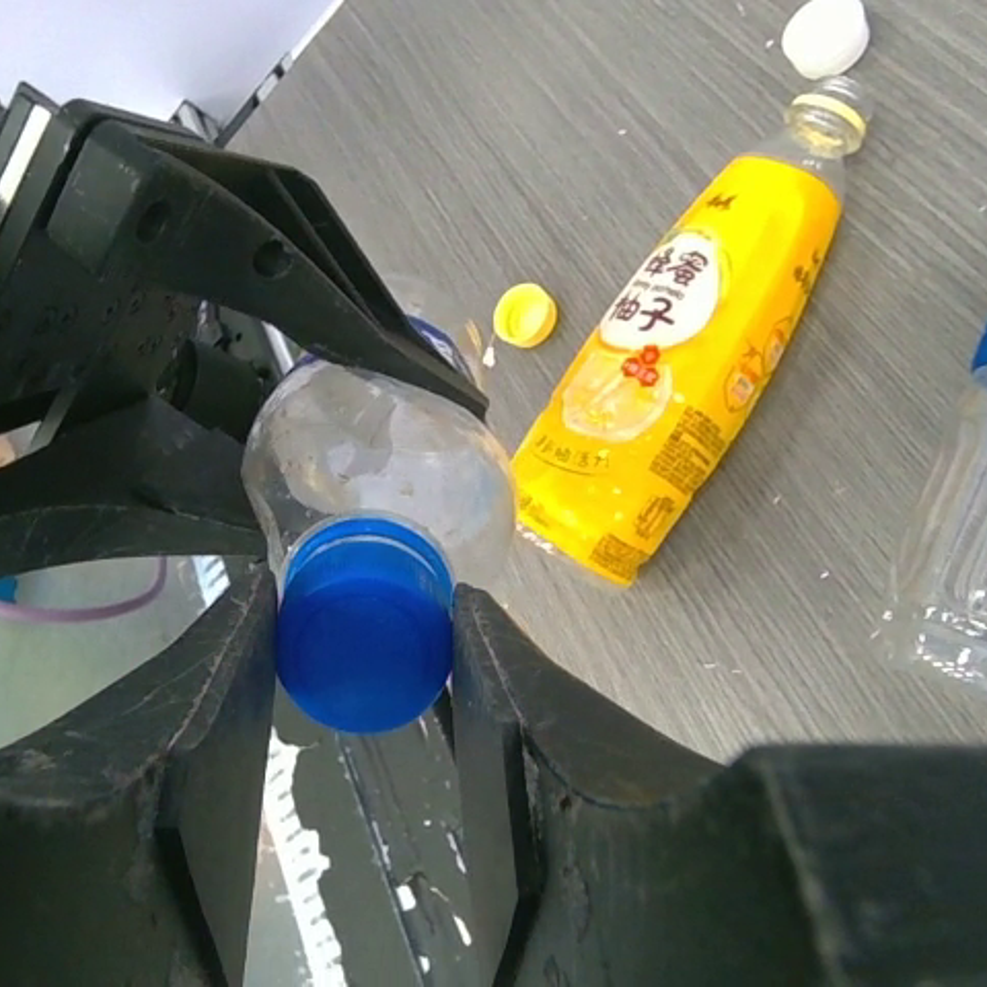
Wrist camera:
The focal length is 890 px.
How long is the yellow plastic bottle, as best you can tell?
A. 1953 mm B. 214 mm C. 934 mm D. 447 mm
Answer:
B
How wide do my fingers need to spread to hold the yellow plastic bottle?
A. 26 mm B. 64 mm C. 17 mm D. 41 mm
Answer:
B
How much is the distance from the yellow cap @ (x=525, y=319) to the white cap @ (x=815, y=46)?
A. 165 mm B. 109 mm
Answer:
A
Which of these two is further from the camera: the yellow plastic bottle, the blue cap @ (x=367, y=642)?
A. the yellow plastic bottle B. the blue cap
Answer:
A
